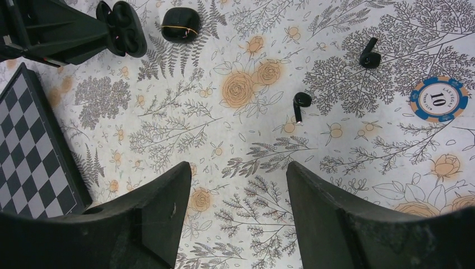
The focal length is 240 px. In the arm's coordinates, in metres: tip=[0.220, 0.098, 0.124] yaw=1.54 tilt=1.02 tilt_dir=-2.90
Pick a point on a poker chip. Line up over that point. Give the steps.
Poker chip: pixel (438, 98)
Spot straight below the gripper: (286, 162)
Gap right in the picture ≈ 0.135 m
Gap up in the picture ≈ 0.055 m
Picture right, in the arm's axes = (cos(yaw), sin(yaw)) = (cos(1.54), sin(1.54)) = (0.031, 1.000)
Picture up, in the arm's axes = (-sin(yaw), cos(yaw)) = (-1.000, 0.031)
Move = gap right × picture right + gap up × picture up = 0.135 × (0.031, 1.000) + 0.055 × (-1.000, 0.031) = (-0.051, 0.137) m
Goal = tip + move = (0.220, 0.098) + (-0.051, 0.137) = (0.169, 0.235) m
Distance to move = √((-0.051)² + 0.137²) = 0.146 m
Lined up to begin with (within 0.02 m)? 0.146 ≥ 0.02, so no
